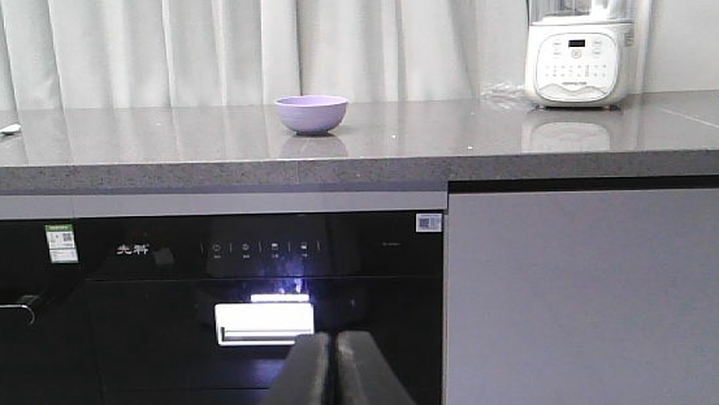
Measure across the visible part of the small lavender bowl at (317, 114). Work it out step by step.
Actual size ≈ 11.4 cm
Edge pixels: (278, 114), (343, 114)
Apparent size = 343 - 278 = 65 px
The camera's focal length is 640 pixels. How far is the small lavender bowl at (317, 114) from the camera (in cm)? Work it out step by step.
Distance = focal length · actual size / apparent size = 640 · 11.4 / 65 = 112.2 cm
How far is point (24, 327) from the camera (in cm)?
109.0
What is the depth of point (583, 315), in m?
1.034
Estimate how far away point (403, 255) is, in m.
1.026
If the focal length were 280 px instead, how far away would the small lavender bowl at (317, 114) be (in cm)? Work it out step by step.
Distance = focal length · actual size / apparent size = 280 · 11.4 / 65 = 49.1 cm
